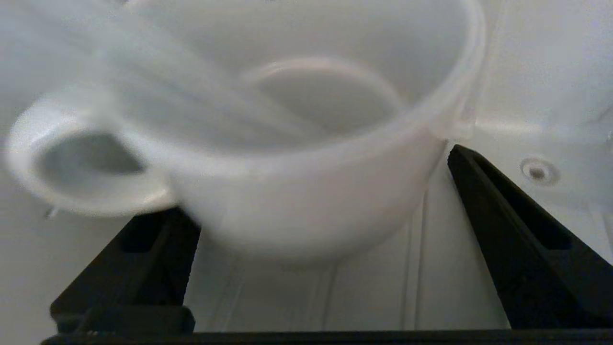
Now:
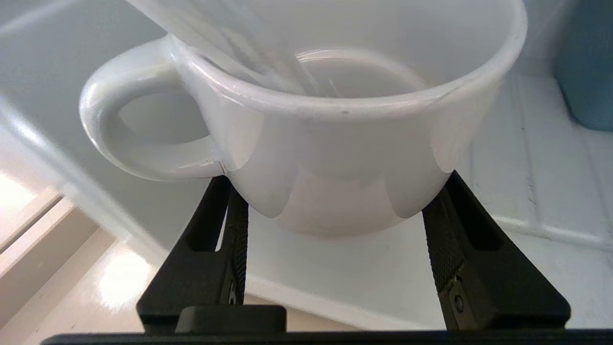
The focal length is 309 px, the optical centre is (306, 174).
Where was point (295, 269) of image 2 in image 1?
out of view
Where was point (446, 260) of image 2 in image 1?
on the gripper
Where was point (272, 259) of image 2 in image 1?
out of view
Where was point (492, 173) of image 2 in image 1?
out of view
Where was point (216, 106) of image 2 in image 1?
moved
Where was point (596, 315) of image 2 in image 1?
out of view
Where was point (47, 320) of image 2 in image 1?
out of view
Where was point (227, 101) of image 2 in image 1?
moved
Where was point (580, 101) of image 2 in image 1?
out of view
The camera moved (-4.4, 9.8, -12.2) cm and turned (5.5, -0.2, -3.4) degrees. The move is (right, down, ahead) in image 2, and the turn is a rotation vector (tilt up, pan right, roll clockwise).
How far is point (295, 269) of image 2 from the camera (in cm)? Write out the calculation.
Match in image 1: out of view, so can't triangulate
Depth by eye ≈ 15.4 cm
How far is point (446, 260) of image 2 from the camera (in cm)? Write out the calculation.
Match in image 1: it moves with the camera, so can't triangulate
Depth by eye ≈ 9.2 cm
